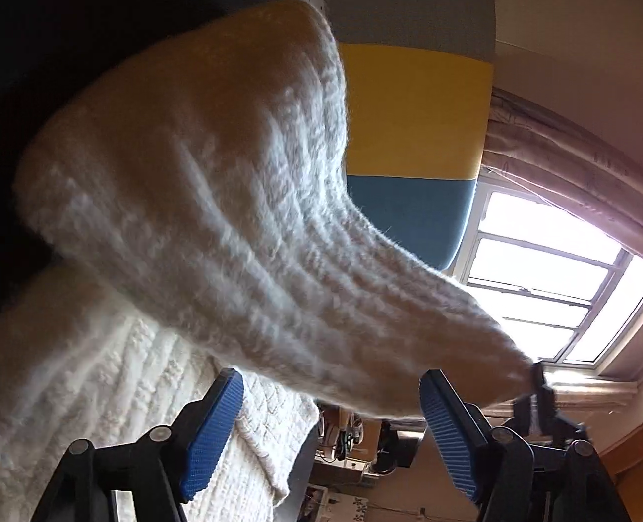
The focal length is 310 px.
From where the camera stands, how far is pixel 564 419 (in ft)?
0.495

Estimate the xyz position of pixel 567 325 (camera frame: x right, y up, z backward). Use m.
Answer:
(1.448, -0.342, -1.340)

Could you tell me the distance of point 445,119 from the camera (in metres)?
0.704

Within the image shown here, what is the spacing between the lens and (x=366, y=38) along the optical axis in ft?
1.942

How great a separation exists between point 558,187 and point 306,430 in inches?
40.54

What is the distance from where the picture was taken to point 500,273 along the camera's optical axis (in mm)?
1316

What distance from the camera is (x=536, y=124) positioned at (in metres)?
0.733

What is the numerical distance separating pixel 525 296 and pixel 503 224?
465mm

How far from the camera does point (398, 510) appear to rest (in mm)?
2101

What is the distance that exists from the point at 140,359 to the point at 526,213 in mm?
1406

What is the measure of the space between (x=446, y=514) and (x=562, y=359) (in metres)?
1.931

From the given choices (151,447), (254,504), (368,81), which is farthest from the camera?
(368,81)

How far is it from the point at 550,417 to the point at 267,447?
0.828 feet

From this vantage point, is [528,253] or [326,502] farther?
[326,502]

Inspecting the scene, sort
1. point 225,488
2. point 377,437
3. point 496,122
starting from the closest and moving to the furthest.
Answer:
point 225,488, point 496,122, point 377,437

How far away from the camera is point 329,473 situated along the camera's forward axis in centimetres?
229.9

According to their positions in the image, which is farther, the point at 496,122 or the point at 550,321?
the point at 550,321

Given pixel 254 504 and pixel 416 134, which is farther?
pixel 416 134

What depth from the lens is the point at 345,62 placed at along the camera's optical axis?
0.635m

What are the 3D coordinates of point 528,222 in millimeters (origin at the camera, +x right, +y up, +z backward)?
(907, 191, -1121)

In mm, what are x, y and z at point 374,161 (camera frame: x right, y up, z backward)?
(141, 273, -797)

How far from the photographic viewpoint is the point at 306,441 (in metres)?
0.549

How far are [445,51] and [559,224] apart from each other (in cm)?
95.9
